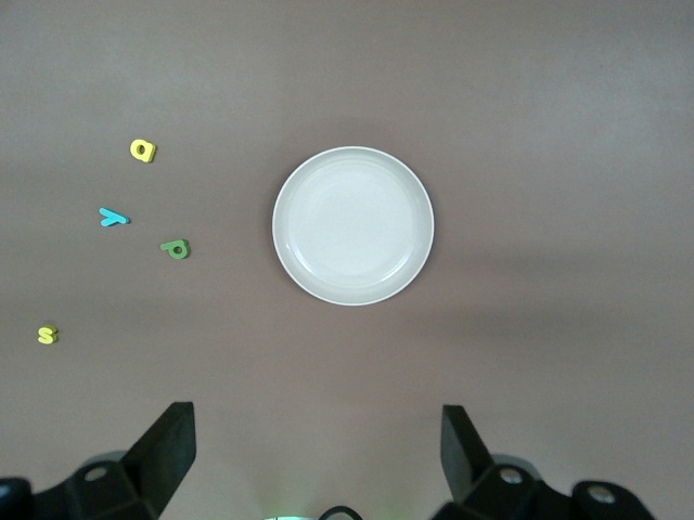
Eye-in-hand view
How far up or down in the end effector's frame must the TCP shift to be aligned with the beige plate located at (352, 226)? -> Shift 6.0 centimeters up.
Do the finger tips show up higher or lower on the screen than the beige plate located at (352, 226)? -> In the 2D image, the finger tips appear lower than the beige plate located at (352, 226).
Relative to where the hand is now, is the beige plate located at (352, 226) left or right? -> Should be right.
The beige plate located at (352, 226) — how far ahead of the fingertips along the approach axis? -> Close to 38.2 centimeters.
